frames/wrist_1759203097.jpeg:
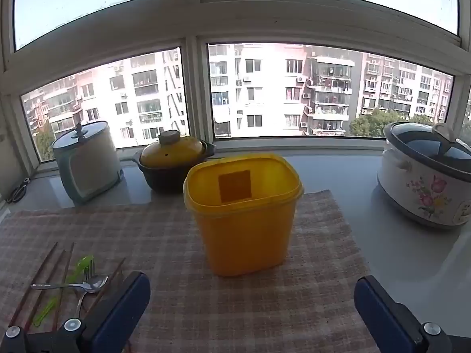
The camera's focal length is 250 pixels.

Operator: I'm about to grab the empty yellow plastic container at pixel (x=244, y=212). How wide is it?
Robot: That'd be about 121 mm.
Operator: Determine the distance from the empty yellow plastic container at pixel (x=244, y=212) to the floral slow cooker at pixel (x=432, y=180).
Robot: Approximately 348 mm.
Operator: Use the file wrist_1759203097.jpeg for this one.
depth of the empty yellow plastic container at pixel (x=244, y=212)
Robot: I'd estimate 275 mm.
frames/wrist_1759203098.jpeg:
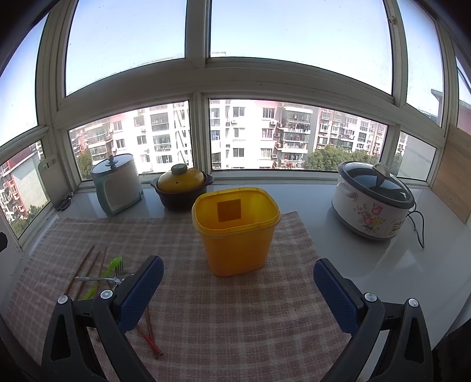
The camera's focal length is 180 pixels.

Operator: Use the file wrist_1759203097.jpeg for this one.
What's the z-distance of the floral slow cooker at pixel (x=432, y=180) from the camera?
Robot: 356 mm, roughly.
